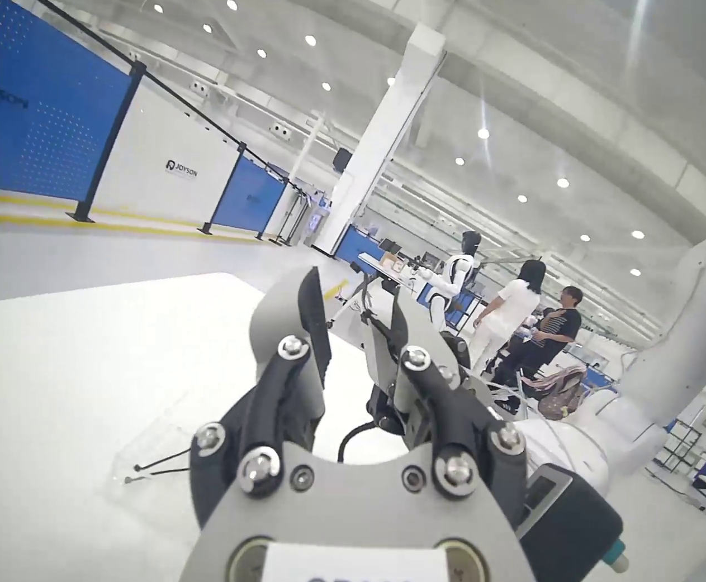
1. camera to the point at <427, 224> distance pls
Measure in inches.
about 237.3 inches
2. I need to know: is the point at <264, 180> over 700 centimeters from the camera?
no
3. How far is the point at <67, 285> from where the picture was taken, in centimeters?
about 121.9 centimeters
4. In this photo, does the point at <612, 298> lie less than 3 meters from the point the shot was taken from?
no
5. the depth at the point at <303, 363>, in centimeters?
about 8.3 centimeters
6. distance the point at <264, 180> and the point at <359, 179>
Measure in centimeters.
about 170.7 centimeters
